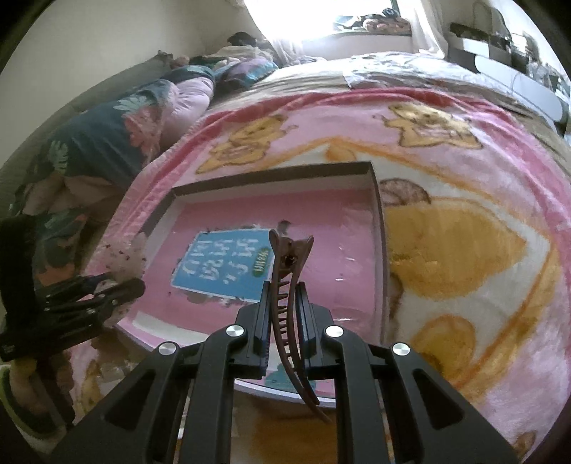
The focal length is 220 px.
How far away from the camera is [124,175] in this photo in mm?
419

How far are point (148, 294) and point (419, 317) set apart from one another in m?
0.289

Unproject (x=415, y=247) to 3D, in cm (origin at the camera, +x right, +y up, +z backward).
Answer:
(12.2, -1.2, -17.5)

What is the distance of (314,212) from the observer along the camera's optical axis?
23.8cm

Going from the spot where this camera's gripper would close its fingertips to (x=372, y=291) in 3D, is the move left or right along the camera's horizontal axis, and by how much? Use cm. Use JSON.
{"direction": "right", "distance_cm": 7.0}

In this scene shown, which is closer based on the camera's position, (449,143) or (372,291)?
(372,291)

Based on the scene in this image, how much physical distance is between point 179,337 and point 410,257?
23.0 cm

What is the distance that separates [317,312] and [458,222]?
192mm

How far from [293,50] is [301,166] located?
2496 millimetres

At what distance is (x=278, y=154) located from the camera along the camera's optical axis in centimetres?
34.8

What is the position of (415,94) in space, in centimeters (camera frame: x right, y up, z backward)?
(31.9, 33.8, -37.7)

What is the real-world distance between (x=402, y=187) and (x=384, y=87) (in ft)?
1.355

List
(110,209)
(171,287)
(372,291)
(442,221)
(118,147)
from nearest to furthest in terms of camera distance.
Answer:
1. (372,291)
2. (442,221)
3. (171,287)
4. (118,147)
5. (110,209)

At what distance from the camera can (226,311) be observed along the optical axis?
0.618ft

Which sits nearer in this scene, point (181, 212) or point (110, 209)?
point (181, 212)

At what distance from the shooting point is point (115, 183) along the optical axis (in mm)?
408

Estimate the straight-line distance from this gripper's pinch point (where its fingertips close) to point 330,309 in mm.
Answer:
54

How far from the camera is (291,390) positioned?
0.128 meters

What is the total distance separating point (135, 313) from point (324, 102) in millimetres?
568

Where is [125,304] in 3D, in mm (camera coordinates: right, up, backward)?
(-149, -66, -160)

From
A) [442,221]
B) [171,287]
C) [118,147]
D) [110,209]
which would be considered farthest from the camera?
[110,209]

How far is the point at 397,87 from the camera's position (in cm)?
40.5

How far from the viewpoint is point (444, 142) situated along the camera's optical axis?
0.256 metres

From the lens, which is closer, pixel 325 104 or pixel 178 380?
pixel 178 380

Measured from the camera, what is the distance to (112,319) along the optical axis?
0.153 m

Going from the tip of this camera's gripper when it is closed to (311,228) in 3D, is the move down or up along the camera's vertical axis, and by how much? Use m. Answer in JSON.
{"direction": "up", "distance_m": 0.043}

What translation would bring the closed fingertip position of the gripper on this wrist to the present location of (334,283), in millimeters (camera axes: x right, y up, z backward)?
(42, -4, -47)
